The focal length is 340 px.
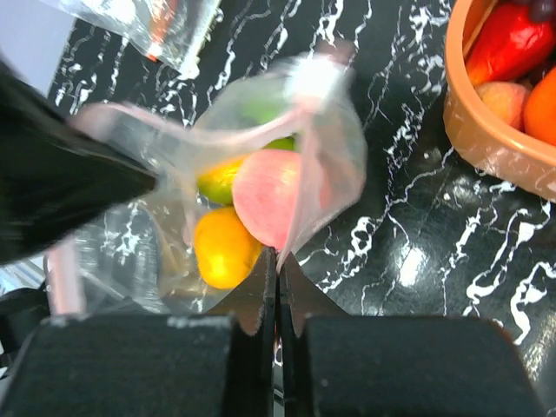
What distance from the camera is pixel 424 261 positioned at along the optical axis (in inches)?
14.21

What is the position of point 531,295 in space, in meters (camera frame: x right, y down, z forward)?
(0.245, 0.082, 0.330)

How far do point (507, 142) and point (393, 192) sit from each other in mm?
180

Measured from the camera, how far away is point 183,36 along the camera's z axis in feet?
1.446

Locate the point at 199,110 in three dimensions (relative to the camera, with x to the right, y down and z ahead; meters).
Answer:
(-0.109, -0.135, 0.452)

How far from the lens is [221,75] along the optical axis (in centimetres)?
44.5

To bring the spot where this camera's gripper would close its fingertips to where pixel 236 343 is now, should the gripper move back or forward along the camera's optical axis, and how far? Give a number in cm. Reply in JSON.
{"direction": "back", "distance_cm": 10.9}

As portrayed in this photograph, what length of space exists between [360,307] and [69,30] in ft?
1.956

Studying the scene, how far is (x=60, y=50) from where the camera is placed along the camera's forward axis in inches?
21.02

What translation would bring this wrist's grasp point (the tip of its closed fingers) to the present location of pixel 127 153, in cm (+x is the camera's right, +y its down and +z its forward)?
(-8.5, -5.3, 4.2)

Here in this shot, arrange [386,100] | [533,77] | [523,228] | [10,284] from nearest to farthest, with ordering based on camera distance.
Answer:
[533,77] < [523,228] < [386,100] < [10,284]

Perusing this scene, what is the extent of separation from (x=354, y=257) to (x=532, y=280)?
0.569 feet

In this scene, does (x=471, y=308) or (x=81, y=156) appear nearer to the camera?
(x=81, y=156)

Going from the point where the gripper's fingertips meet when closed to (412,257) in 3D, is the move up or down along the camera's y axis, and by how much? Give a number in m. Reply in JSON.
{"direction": "down", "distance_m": 0.029}

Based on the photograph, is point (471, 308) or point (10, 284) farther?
point (10, 284)

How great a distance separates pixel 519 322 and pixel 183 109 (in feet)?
1.516

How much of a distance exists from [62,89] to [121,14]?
19.2cm

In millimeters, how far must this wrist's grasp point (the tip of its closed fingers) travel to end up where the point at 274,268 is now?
32

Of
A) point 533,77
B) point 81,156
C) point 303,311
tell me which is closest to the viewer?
point 303,311

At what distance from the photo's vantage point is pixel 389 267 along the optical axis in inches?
14.62

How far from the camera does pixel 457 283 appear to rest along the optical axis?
350 mm

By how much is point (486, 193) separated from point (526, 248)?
66 mm

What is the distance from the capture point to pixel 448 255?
35.4 cm

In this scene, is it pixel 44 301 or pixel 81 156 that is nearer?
pixel 81 156

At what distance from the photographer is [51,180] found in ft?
0.491

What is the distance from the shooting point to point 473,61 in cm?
30.4

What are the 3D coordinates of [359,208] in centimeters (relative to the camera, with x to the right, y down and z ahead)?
(8.8, -0.4, 38.4)
